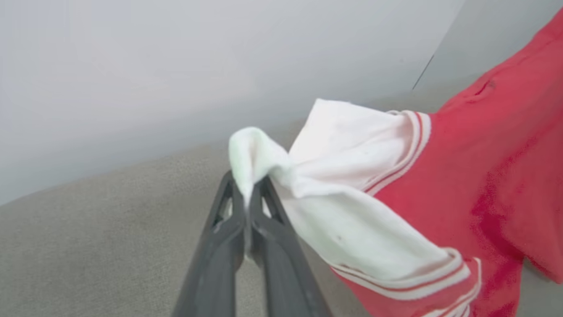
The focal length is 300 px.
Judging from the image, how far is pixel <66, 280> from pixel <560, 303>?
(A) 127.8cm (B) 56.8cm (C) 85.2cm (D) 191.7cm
B
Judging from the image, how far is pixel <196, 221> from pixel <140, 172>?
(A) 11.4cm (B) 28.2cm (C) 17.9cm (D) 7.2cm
A
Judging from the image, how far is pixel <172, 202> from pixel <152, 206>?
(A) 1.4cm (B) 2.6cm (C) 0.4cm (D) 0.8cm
B
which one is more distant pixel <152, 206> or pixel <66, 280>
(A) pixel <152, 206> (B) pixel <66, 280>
A
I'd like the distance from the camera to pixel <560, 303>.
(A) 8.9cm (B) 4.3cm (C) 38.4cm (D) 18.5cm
C
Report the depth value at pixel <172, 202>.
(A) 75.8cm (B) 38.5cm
B
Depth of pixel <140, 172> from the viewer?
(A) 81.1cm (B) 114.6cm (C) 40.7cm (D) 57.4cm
C
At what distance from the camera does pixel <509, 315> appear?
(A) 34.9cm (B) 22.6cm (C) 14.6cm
A
